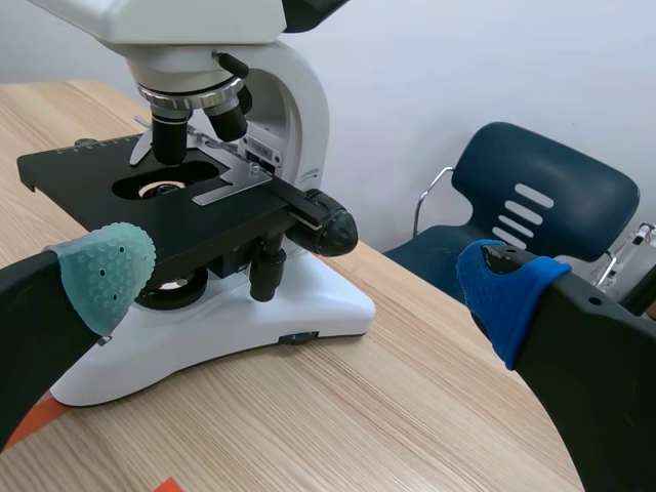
What depth does the camera see the spot at (48, 201) at?
1: 1883 mm 2: 968 mm 3: 256 mm 4: 498 mm
Answer: 4
Let me know the depth of the spot at (509, 440).
1: 1809 mm 2: 837 mm 3: 180 mm 4: 388 mm
Answer: 4
How much is the distance from the spot at (249, 152) to the spot at (606, 79)?
1: 10757 mm 2: 4947 mm 3: 1046 mm 4: 2275 mm
Answer: 3
From the camera, how far is the spot at (398, 250)?
1: 1173 mm 2: 568 mm
Answer: 1
